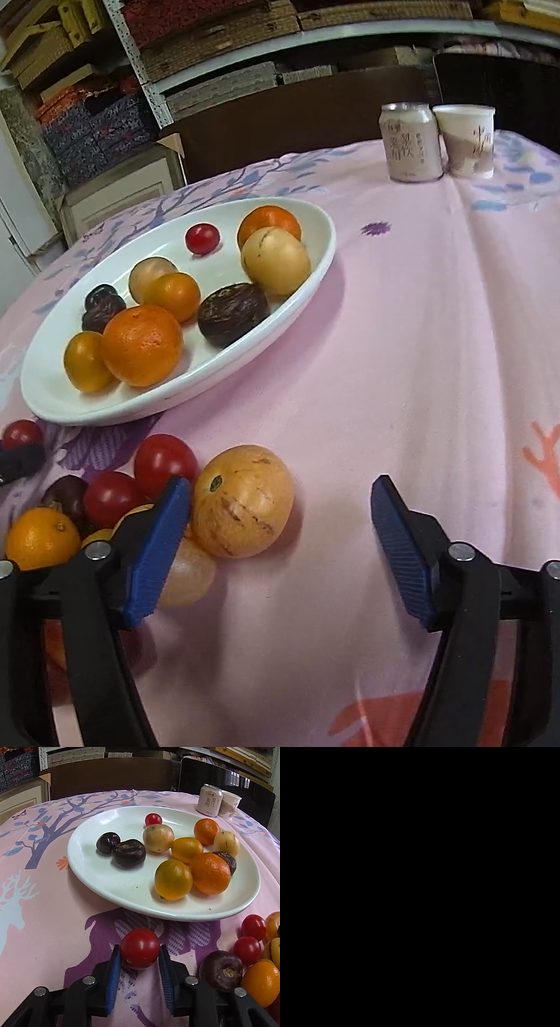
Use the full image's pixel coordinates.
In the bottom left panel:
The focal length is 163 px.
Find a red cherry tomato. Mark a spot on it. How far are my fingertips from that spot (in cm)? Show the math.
Where the fingertips would meet: at (139, 952), depth: about 13.1 cm
Red cherry tomato: at (140, 949), depth: about 10.6 cm
Forward = object depth - fingertip depth = 10.6 - 13.1 = -2.5 cm
Right of the fingertips: about 0.1 cm
Down from the fingertips: about -0.9 cm
Distance = sqrt(forward^2 + right^2 + down^2) = sqrt((-2.5)^2 + 0.1^2 + (-0.9)^2) = 2.7 cm
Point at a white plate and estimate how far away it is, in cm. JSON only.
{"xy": [102, 879], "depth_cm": 17.3}
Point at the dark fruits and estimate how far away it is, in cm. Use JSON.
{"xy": [121, 850], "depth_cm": 17.3}
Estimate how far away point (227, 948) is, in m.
0.142
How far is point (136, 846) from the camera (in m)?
0.177
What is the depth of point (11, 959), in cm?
11.5
